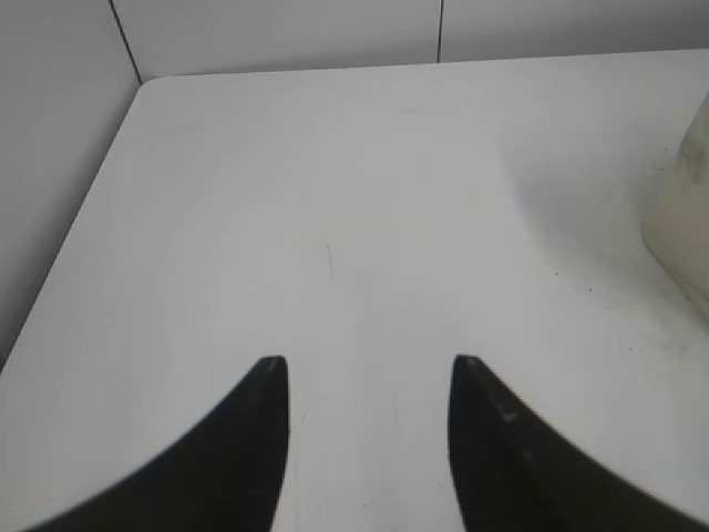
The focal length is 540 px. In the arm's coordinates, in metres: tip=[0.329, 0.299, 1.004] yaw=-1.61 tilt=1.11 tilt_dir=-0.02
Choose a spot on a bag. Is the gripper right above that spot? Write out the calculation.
Bag: pixel (681, 210)
Where the gripper would land: below the image
Error right in the image ≈ 0.220 m
Error up in the image ≈ 0.229 m
Image right, in the arm's axes = (cos(yaw), sin(yaw)) = (cos(-1.61), sin(-1.61)) = (-0.039, -0.999)
Image up, in the arm's axes = (-sin(yaw), cos(yaw)) = (0.999, -0.039)
Move = error right × image right + error up × image up = 0.220 × (-0.039, -0.999) + 0.229 × (0.999, -0.039) = (0.220, -0.229) m
New position = tip + move = (0.329, 0.299) + (0.220, -0.229) = (0.549, 0.070) m
Distance to move = √(0.220² + (-0.229)²) = 0.318 m
Lined up (within 0.02 m)? 0.318 ≥ 0.02, so no
